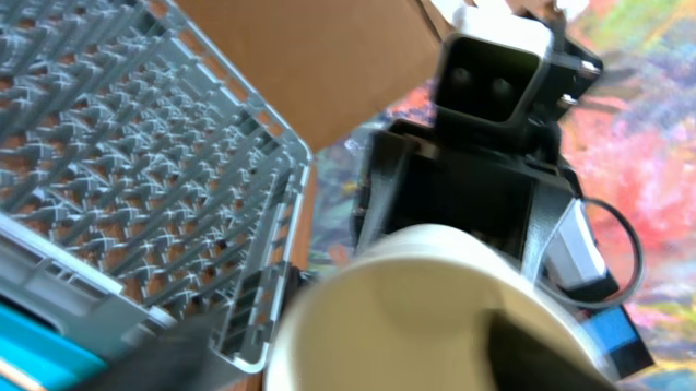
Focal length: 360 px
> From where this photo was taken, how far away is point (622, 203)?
around 1.110 metres
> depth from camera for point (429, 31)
around 0.775 metres
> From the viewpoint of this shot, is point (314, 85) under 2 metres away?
yes
